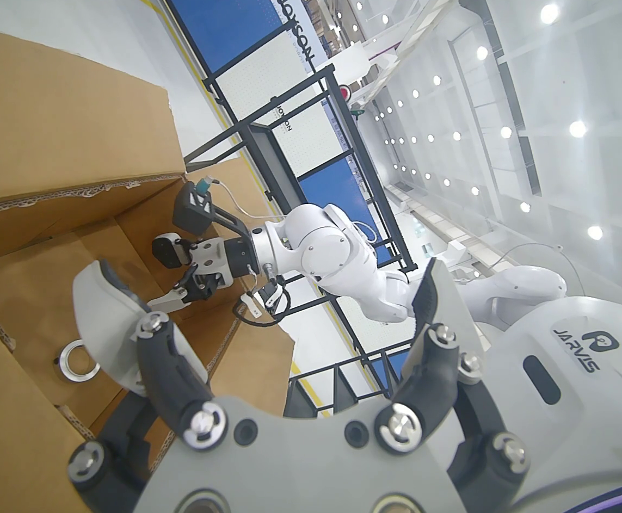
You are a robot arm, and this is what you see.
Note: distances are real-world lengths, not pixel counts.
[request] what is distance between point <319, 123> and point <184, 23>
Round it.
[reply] Point <319, 123> and point <184, 23> are 1.7 meters apart.
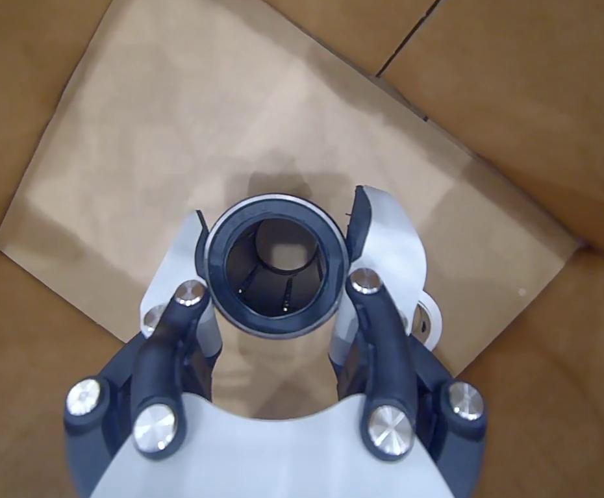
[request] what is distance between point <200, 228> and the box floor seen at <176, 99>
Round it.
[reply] Point <200, 228> and the box floor seen at <176, 99> are 0.1 meters apart.
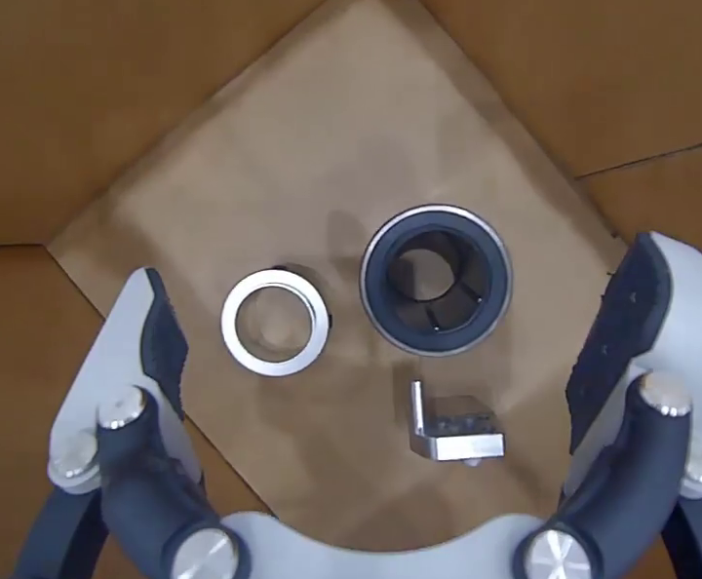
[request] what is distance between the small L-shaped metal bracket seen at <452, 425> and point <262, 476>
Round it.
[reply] The small L-shaped metal bracket seen at <452, 425> and point <262, 476> are 0.1 meters apart.
